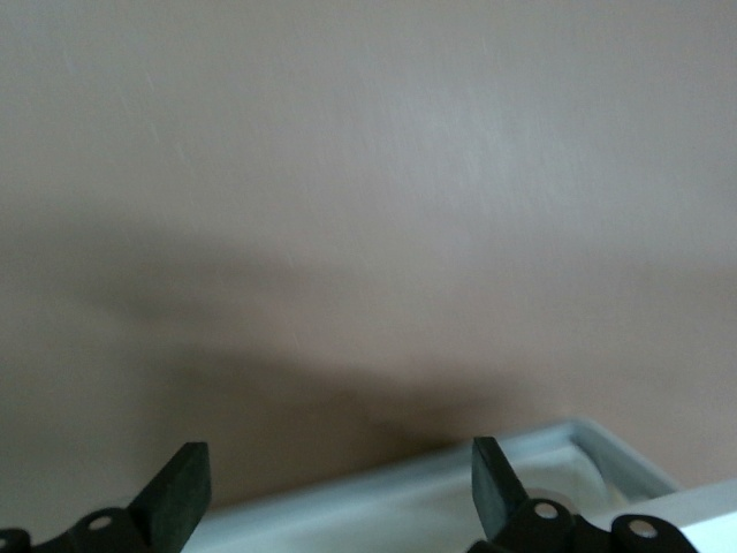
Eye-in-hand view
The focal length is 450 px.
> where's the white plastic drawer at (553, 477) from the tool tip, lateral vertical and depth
Right: 11.4 cm / down: 5.8 cm / forward: 8.5 cm
